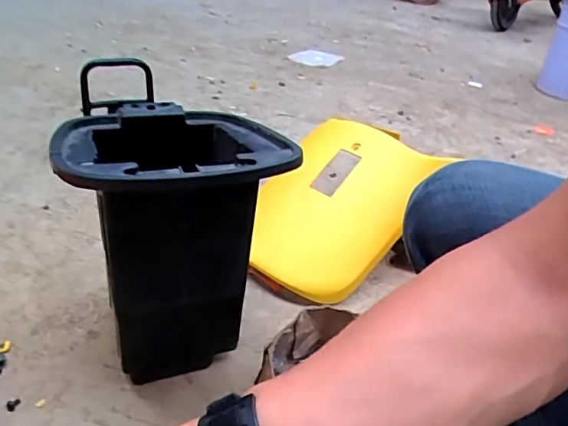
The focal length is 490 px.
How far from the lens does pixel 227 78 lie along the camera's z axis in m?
1.840

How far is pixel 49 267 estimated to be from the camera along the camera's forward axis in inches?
33.77

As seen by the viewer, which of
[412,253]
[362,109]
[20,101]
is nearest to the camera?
[412,253]

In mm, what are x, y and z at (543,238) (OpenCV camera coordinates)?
(136, 13, 260)

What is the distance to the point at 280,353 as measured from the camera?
0.700m

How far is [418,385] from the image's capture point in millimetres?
261

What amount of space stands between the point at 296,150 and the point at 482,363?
30.3 centimetres

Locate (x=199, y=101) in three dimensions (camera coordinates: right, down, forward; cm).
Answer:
(-28.2, -37.3, 165.4)

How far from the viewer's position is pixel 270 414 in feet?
0.907

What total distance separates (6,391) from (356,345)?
1.882ft

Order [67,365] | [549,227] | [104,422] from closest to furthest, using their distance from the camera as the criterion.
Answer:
1. [549,227]
2. [104,422]
3. [67,365]

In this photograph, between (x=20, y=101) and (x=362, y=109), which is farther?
(x=362, y=109)

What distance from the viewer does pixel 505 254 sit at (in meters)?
0.271

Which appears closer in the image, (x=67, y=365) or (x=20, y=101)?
(x=67, y=365)

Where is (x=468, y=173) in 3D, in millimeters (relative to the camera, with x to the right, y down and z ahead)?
(145, -31, 387)

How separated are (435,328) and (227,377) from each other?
49.4 cm

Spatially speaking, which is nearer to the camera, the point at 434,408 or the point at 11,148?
the point at 434,408

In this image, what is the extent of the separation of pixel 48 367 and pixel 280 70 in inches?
63.61

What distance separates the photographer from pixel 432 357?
10.33 inches

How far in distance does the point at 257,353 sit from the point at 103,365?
0.220 meters

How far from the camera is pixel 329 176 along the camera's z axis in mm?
1253

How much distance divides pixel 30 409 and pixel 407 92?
5.426 feet

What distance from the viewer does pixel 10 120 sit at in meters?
1.322
